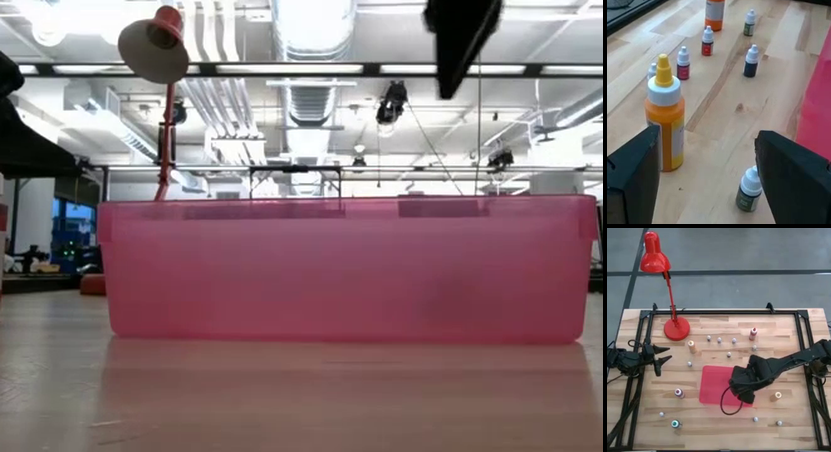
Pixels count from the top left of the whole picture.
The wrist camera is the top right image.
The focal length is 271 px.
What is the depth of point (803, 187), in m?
0.069
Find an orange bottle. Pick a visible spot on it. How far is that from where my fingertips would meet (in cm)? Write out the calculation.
Where the fingertips would meet: at (711, 138), depth ≈ 11.0 cm
Orange bottle: at (667, 119), depth ≈ 22.9 cm
Ahead = object depth - fingertip depth = 22.9 - 11.0 = 11.9 cm
Right of the fingertips ≈ -2.7 cm
Down from the fingertips ≈ 0.5 cm
Straight-line distance = √(ahead² + right² + down²) = √(11.9² + (-2.7)² + 0.5²) = 12.2 cm
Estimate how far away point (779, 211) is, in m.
0.084
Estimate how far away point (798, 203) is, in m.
0.072
